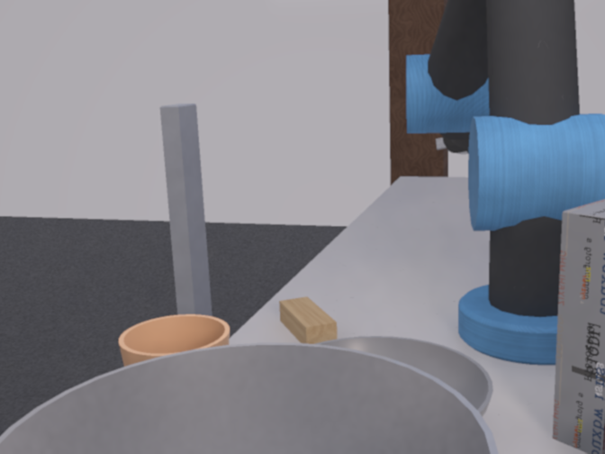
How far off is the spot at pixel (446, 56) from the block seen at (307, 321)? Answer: Roughly 372 millimetres.
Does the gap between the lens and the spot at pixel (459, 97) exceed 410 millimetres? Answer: yes
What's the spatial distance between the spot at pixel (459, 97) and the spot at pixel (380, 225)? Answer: The distance is about 327 millimetres.
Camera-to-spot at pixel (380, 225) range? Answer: Close to 1136 millimetres.
